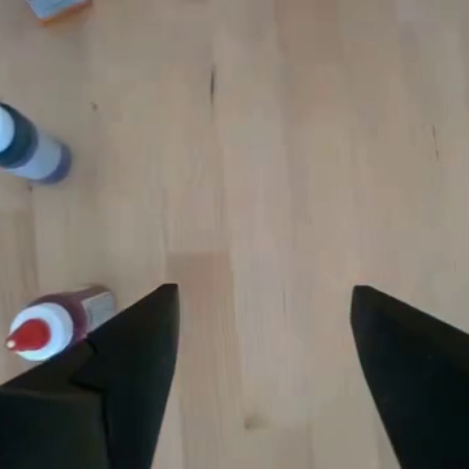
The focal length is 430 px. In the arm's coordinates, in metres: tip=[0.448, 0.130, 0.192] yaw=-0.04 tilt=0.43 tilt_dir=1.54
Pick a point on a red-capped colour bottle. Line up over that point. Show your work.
Red-capped colour bottle: at (65, 314)
Where the gripper would land: (246, 278)
Gap right in the picture ≈ -0.097 m
Gap up in the picture ≈ -0.016 m
Picture right, in the arm's axes = (cos(yaw), sin(yaw)) = (cos(-0.04), sin(-0.04)) = (0.999, -0.040)
Picture up, in the arm's axes = (-sin(yaw), cos(yaw)) = (0.040, 0.999)
Move = gap right × picture right + gap up × picture up = -0.097 × (0.999, -0.040) + (-0.016) × (0.040, 0.999) = (-0.098, -0.012) m
New position = tip + move = (0.448, 0.130) + (-0.098, -0.012) = (0.350, 0.118) m
Length of the move = √((-0.098)² + (-0.012)²) = 0.099 m
Lined up to begin with (within 0.02 m)? 0.099 ≥ 0.02, so no
